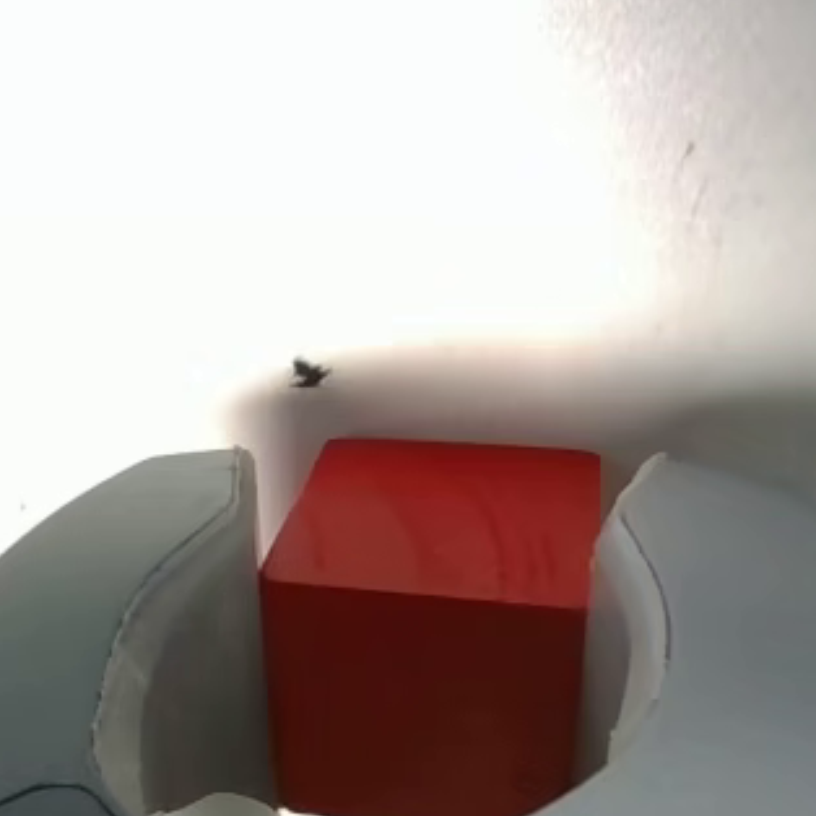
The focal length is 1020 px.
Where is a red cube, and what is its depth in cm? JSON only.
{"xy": [427, 573], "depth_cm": 11.6}
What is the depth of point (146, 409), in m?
0.163
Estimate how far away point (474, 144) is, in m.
0.126
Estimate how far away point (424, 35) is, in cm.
12.1
